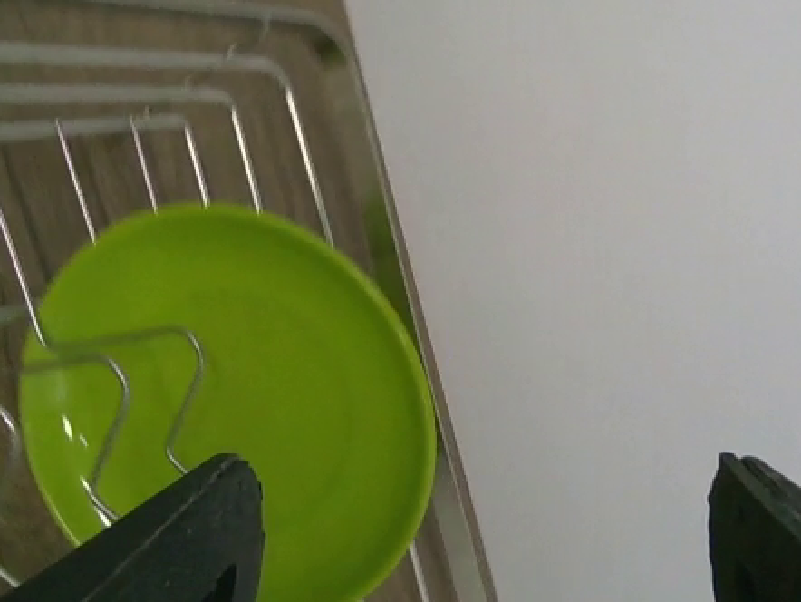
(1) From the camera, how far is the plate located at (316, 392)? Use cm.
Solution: roughly 24.1 cm
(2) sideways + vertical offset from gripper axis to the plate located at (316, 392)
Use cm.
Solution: left by 5.7 cm; down by 7.7 cm
